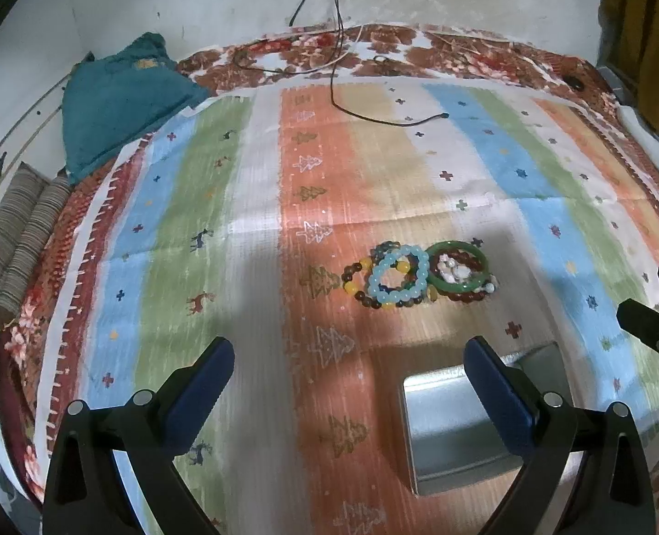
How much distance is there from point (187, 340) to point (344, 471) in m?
0.197

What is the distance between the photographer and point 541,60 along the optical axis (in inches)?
23.18

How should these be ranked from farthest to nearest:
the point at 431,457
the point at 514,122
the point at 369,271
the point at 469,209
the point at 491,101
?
the point at 491,101 → the point at 514,122 → the point at 469,209 → the point at 369,271 → the point at 431,457

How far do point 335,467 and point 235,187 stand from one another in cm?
35.5

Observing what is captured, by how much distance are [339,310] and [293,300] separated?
46mm

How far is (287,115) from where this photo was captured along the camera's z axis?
46.0cm

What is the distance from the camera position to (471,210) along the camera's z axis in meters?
0.325

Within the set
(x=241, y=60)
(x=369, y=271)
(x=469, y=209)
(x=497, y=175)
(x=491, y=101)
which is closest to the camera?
(x=369, y=271)

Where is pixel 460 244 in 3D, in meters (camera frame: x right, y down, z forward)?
(0.150, -0.027, 0.299)

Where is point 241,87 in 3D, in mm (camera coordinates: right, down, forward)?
(-223, -436, 563)

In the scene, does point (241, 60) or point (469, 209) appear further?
point (241, 60)

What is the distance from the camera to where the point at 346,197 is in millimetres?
349

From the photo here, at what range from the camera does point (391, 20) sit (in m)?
0.636

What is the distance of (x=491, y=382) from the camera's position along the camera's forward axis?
8.1 cm

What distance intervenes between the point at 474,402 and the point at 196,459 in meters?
0.260

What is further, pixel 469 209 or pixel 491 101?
pixel 491 101

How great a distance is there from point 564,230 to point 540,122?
35.8 cm

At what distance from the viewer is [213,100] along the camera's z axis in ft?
1.735

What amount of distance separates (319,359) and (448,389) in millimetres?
118

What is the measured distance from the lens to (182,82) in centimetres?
53.5

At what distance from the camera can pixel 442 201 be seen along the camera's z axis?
336 mm

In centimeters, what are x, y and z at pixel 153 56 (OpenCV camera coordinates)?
(-59.6, -67.9, 59.2)
